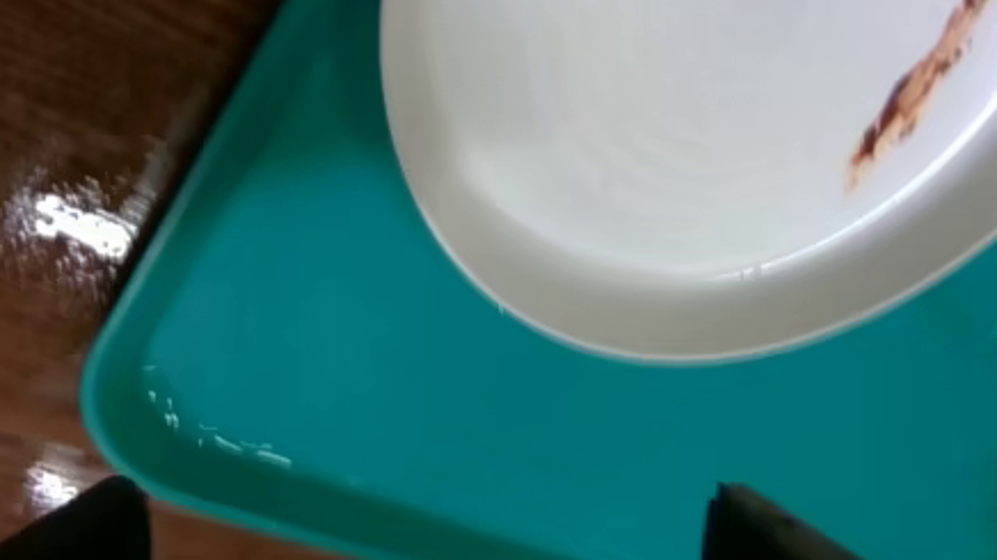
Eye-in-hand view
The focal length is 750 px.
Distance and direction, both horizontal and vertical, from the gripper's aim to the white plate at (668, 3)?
0.058 metres right, 0.049 metres up
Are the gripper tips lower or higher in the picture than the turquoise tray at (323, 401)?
lower
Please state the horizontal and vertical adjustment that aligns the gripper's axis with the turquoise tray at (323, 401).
0.031 metres left, 0.070 metres down
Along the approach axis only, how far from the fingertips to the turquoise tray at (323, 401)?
0.117 metres
